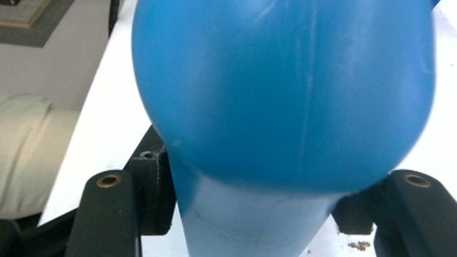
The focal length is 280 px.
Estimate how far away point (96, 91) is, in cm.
27.2
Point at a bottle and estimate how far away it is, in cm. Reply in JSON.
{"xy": [287, 79], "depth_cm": 4.7}
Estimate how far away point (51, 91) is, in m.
1.091
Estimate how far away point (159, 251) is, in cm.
19.1
